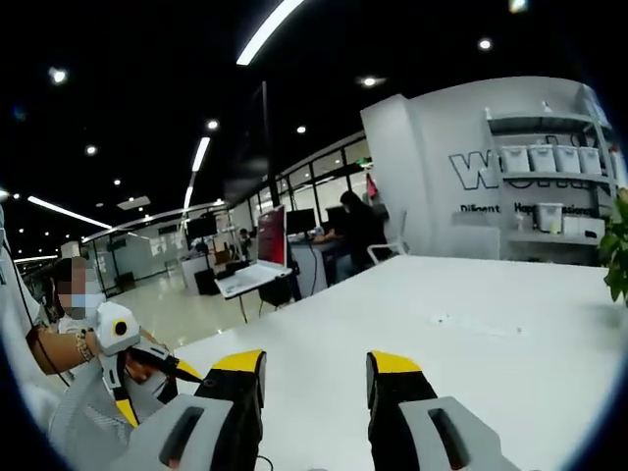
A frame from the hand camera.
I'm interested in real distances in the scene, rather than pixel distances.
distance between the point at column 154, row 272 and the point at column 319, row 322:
216.1 inches
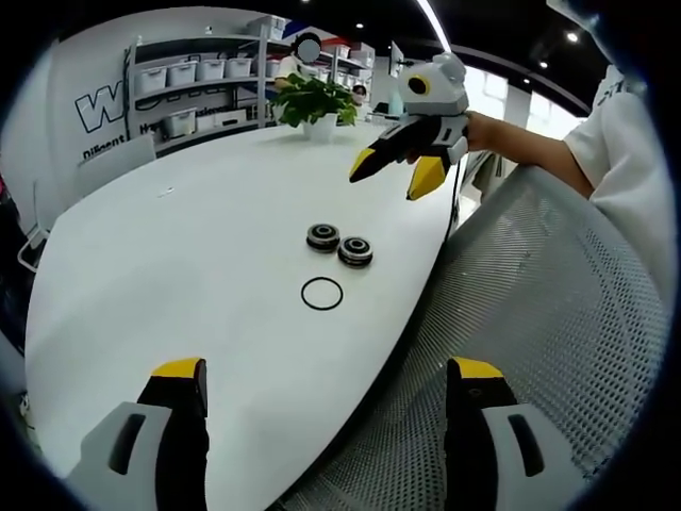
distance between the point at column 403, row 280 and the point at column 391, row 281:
0.7 inches
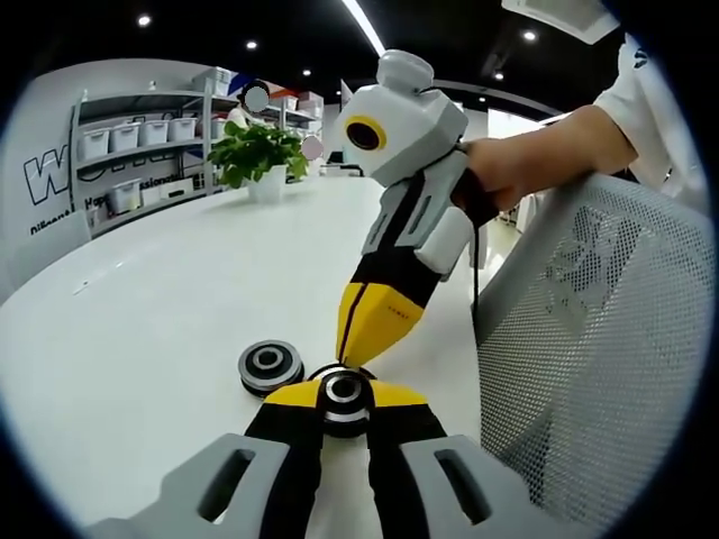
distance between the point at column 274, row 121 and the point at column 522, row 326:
171.2 inches
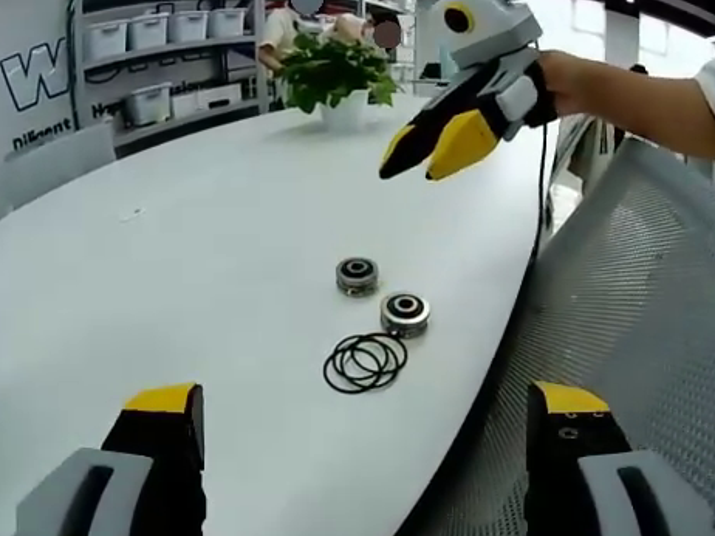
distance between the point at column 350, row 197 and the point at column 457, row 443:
15.3 inches
